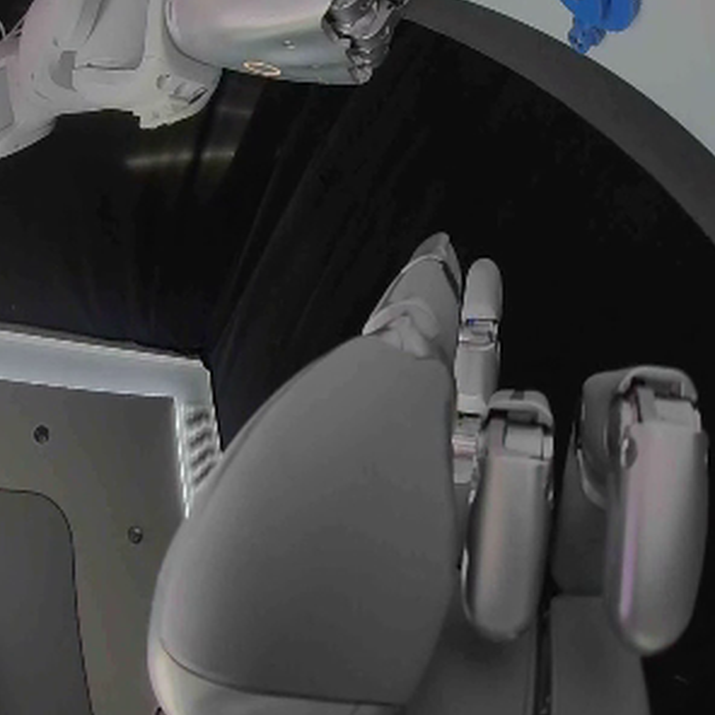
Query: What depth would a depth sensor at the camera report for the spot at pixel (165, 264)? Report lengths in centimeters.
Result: 118.4
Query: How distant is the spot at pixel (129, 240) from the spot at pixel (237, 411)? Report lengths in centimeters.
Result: 70.9
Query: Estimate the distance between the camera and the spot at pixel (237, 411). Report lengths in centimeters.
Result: 132.6
